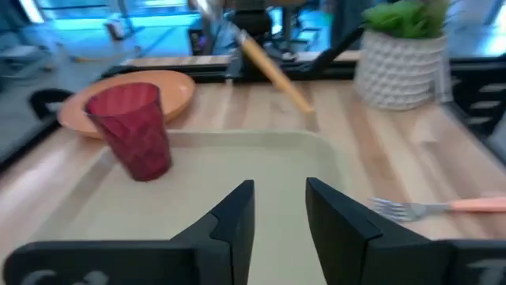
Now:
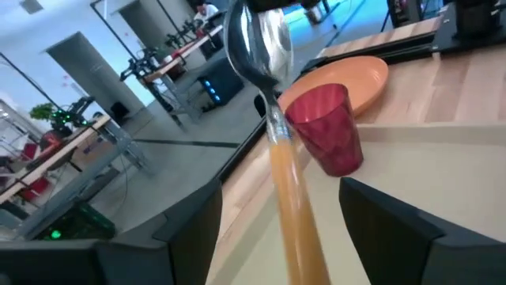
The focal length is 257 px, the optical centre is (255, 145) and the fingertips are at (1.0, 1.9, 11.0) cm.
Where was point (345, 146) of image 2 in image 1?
[155, 148]
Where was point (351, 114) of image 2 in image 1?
[162, 115]
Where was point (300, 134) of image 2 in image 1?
[103, 129]
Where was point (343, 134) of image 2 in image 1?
[154, 133]
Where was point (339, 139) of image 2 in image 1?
[149, 139]
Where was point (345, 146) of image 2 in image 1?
[155, 147]
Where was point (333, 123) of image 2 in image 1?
[144, 120]
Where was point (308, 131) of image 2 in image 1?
[114, 127]
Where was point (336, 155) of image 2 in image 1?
[145, 157]
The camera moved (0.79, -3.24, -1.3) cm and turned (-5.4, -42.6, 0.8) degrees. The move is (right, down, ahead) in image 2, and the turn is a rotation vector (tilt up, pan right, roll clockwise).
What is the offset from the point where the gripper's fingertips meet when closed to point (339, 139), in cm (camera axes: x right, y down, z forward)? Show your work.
Same point in image 1: (149, 139)
Lens distortion: small
Without the rotation = (149, 139) rotated by (5.4, 42.6, -0.8) degrees = (349, 114)
Shift in y = 114 − 139 = -25 px
Pixels from centre = 114 − 145 = -31 px
Depth = (focal length × move down − pixels from centre × move ahead) / shift = (257 × (-3.24) − (-31) × (-1.3)) / (-25) = (-832.68 − 40.3) / (-25) = -872.98 / (-25) = 34.9 cm
Right of the camera = (x − centre x) × depth / focal length = (339 − 255) × 34.9 / 257 = 11.4 cm
Down from the camera = (y − centre y) × depth / focal length = (139 − 145) × 34.9 / 257 = -0.8 cm
Offset = (right, down, depth) − fingertips = (11.4, -0.8, 34.9) − (1.0, 1.9, 11.0) = (10.4, -2.7, 23.9) cm
Would the fingertips close on that exact spot? no
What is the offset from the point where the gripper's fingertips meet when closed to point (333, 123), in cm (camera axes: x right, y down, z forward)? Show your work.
Same point in image 1: (144, 120)
Lens distortion: small
Without the rotation = (144, 120) rotated by (5.4, 42.6, -0.8) degrees = (344, 95)
Shift in y = 95 − 123 = -28 px
Pixels from centre = 95 − 145 = -50 px
Depth = (focal length × move down − pixels from centre × move ahead) / shift = (257 × (-3.24) − (-50) × (-1.3)) / (-28) = (-832.68 − 65) / (-28) = -897.68 / (-28) = 32.1 cm
Right of the camera = (x − centre x) × depth / focal length = (333 − 255) × 32.1 / 257 = 9.7 cm
Down from the camera = (y − centre y) × depth / focal length = (123 − 145) × 32.1 / 257 = -2.7 cm
Offset = (right, down, depth) − fingertips = (9.7, -2.7, 32.1) − (1.0, 1.9, 11.0) = (8.7, -4.6, 21.1) cm
Would the fingertips close on that exact spot? no
